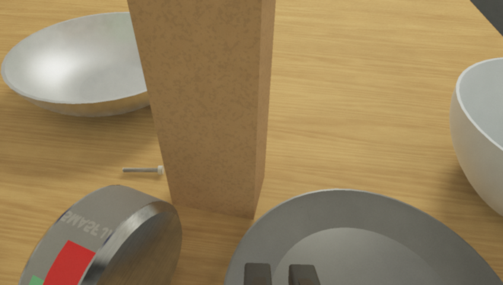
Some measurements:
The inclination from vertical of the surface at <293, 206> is 65 deg.
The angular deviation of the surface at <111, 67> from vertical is 88 deg.
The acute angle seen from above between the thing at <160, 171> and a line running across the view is 1 deg.
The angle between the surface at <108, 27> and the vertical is 32 deg.
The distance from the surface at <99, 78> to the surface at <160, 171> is 0.168 m.
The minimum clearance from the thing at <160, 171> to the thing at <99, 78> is 0.052 m.
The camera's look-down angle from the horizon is 43 deg.
